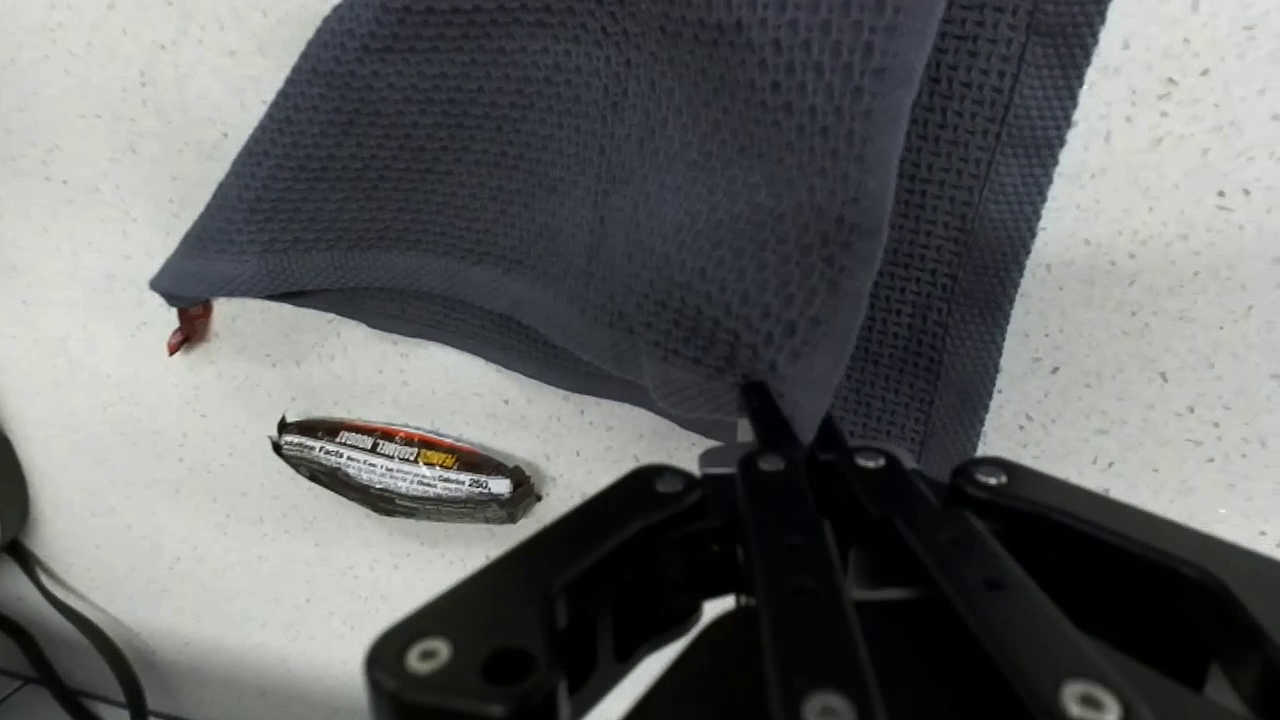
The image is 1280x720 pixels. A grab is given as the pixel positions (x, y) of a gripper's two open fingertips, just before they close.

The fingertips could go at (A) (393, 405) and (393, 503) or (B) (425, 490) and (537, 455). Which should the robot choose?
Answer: A

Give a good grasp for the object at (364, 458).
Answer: [[454, 398], [460, 534]]

